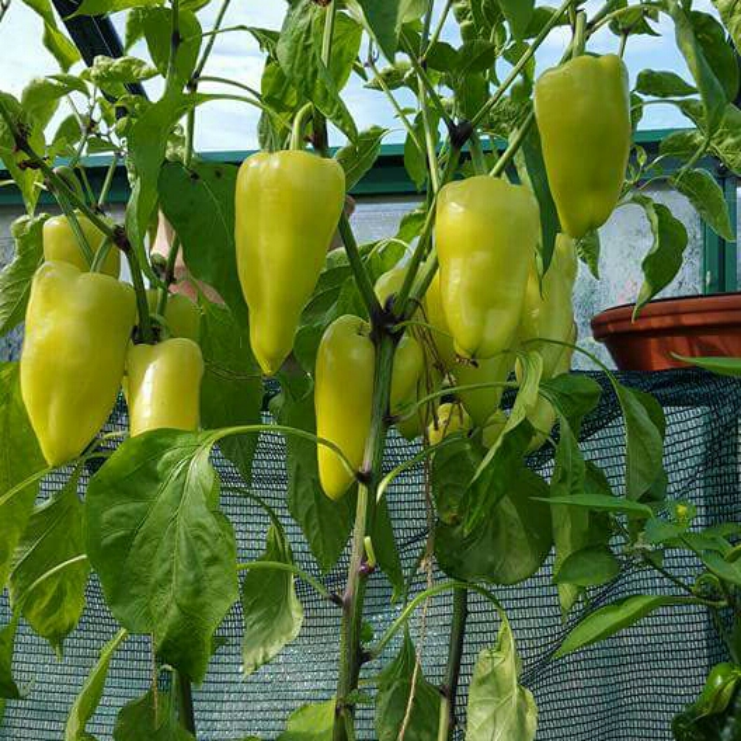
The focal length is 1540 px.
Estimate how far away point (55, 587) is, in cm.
95.7
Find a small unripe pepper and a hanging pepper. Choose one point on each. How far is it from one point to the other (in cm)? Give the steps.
Small unripe pepper: at (343, 399), depth ≈ 82.1 cm
Hanging pepper: at (282, 242), depth ≈ 76.7 cm
Offset across the image ≈ 8.4 cm
Depth offset = 82.1 − 76.7 = 5.4 cm
Total distance = √(offset across the image² + depth offset²) = √(8.4² + 5.4²) = 10.0 cm
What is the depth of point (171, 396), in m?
0.793
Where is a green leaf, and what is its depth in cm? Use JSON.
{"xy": [164, 545], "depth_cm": 74.7}
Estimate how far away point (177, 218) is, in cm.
83.3
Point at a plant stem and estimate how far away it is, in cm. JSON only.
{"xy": [423, 246], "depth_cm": 83.2}
